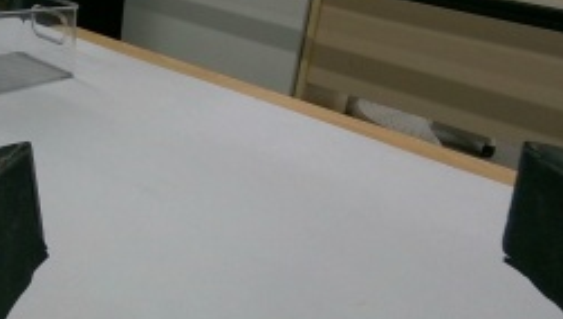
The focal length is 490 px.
How far is the spot at pixel (449, 34) from me, looking through this camera?
1) 2.354 m
2) 0.828 m
3) 1.396 m
4) 0.491 m
3
How much distance lies between the spot at pixel (360, 311) and the spot at pixel (438, 10), point to point?
1) 0.452 m
2) 0.764 m
3) 0.267 m
4) 1.293 m
4
From the camera's point of view, is the spot at pixel (10, 250) or the spot at pixel (126, 30) farther away?
1) the spot at pixel (10, 250)
2) the spot at pixel (126, 30)
2
